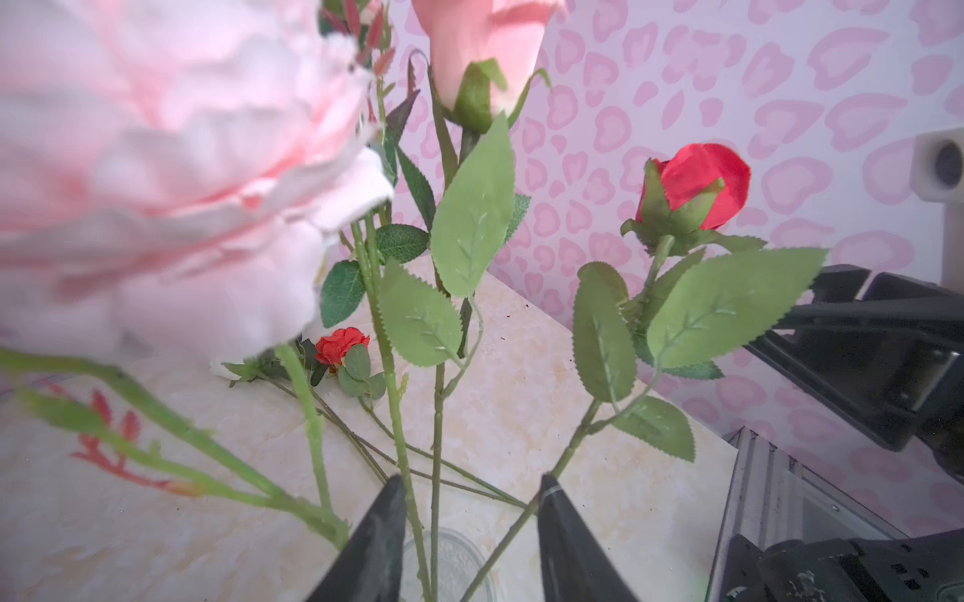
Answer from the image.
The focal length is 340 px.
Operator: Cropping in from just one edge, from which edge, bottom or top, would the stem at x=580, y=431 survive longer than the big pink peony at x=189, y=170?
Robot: Top
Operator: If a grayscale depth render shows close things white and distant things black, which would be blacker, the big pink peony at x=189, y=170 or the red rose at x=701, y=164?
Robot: The red rose
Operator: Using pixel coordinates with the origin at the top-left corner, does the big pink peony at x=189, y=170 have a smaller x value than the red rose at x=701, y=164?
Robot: Yes
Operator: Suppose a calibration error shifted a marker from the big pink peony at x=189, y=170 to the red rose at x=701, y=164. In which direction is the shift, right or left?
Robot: Right
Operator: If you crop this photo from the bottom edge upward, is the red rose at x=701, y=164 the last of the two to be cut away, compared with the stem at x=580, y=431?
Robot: Yes
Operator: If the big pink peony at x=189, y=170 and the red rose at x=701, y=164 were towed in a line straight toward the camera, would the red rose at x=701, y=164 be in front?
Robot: No
